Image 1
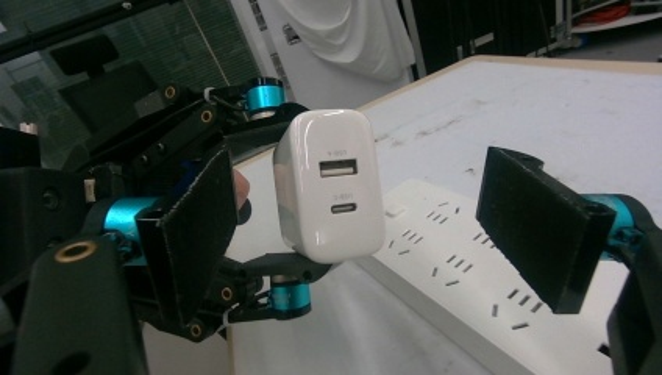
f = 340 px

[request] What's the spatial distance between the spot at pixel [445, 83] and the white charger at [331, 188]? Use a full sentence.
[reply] The white charger at [331, 188] lies at a distance from the spot at pixel [445, 83] of about 54.7 cm.
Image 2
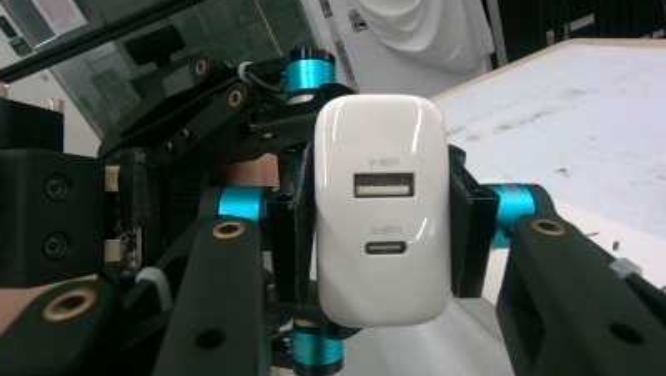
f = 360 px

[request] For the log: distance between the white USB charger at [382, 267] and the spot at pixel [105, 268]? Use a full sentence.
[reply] The direct distance between the white USB charger at [382, 267] and the spot at pixel [105, 268] works out to 11.0 cm.
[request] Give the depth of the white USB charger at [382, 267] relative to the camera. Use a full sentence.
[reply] The depth at the white USB charger at [382, 267] is 8.5 cm.
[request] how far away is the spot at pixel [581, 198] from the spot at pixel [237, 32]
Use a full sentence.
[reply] The estimated distance from the spot at pixel [581, 198] to the spot at pixel [237, 32] is 241.4 cm.
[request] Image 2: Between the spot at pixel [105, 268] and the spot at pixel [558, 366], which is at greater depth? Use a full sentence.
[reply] Looking at the spot at pixel [105, 268] and the spot at pixel [558, 366], the one further back is the spot at pixel [105, 268].
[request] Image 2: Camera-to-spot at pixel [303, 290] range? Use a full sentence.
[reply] The distance from the camera to the spot at pixel [303, 290] is 8.8 cm.
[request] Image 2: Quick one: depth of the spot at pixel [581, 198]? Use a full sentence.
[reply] By my estimate, the spot at pixel [581, 198] is 26.2 cm from the camera.
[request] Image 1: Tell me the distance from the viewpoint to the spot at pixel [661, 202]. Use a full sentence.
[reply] Along the camera's viewing axis, the spot at pixel [661, 202] is 23.0 cm out.
